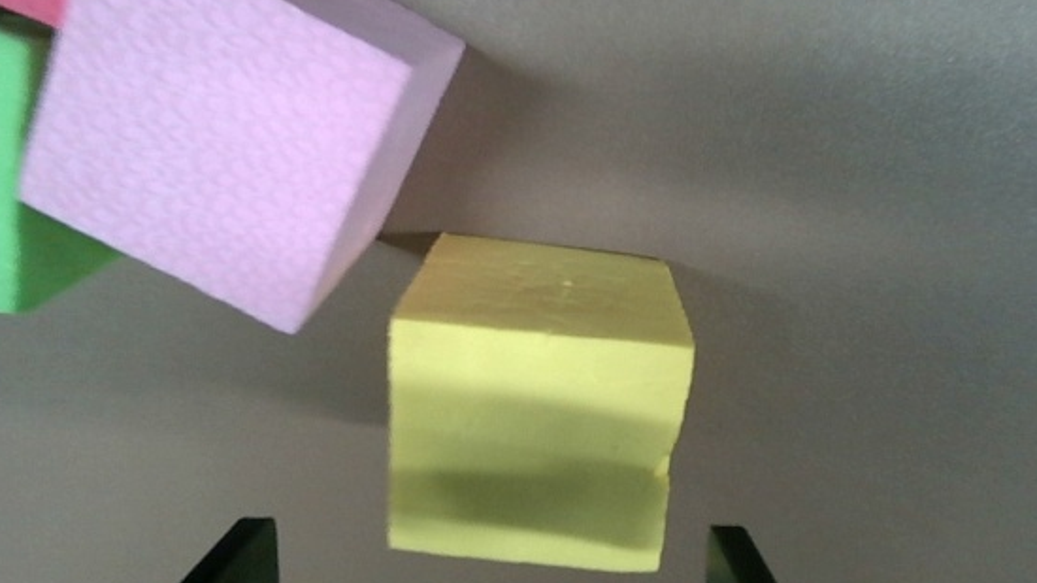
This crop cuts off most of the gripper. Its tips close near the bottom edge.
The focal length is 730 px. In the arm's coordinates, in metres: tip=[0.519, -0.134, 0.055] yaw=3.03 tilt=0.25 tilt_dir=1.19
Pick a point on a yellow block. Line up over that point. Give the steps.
Yellow block: at (543, 357)
Where the gripper would land: (494, 554)
Offset right in the picture ≈ 0.012 m
Offset up in the picture ≈ 0.050 m
Picture right, in the arm's axes = (cos(yaw), sin(yaw)) = (cos(3.03), sin(3.03)) = (-0.994, 0.111)
Picture up, in the arm's axes = (-sin(yaw), cos(yaw)) = (-0.111, -0.994)
Move = offset right * picture right + offset up * picture up = 0.012 * (-0.994, 0.111) + 0.050 * (-0.111, -0.994) = (-0.017, -0.048) m
Goal = tip + move = (0.519, -0.134) + (-0.017, -0.048) = (0.502, -0.182) m
Length of the move = sqrt((-0.017)^2 + (-0.048)^2) = 0.051 m
Lined up before moving (within 0.02 m)? 0.051 >= 0.02, so no
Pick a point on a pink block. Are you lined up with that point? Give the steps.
Pink block: at (238, 102)
Where the gripper would land: (494, 554)
Offset right in the picture ≈ -0.044 m
Offset up in the picture ≈ 0.102 m
Picture right, in the arm's axes = (cos(yaw), sin(yaw)) = (cos(3.03), sin(3.03)) = (-0.994, 0.111)
Picture up, in the arm's axes = (-sin(yaw), cos(yaw)) = (-0.111, -0.994)
Move = offset right * picture right + offset up * picture up = -0.044 * (-0.994, 0.111) + 0.102 * (-0.111, -0.994) = (0.032, -0.106) m
Goal = tip + move = (0.519, -0.134) + (0.032, -0.106) = (0.551, -0.240) m
Length of the move = sqrt(0.032^2 + (-0.106)^2) = 0.111 m
Lined up (within 0.02 m)? 0.111 >= 0.02, so no
